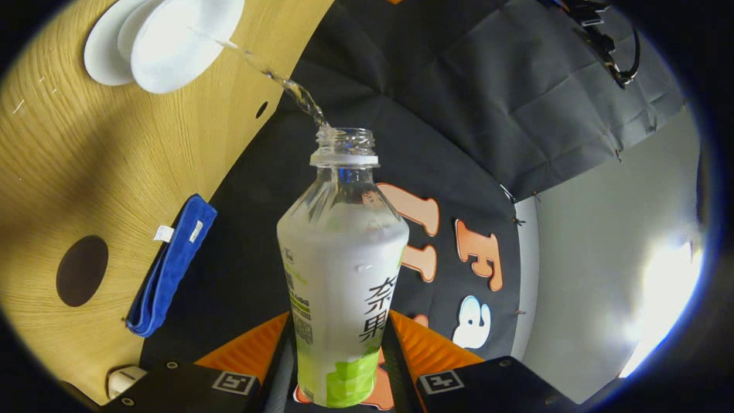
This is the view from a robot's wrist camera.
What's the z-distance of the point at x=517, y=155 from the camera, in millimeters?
The camera is 1090 mm from the point at x=517, y=155.
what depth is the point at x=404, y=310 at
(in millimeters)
Estimated at 583 mm.
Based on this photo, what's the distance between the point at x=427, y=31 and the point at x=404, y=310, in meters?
1.037 m or so.
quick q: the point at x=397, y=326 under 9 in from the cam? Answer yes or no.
Yes.
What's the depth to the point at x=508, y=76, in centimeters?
Around 79.7 cm.
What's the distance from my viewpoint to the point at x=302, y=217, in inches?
It's about 3.5 in away.
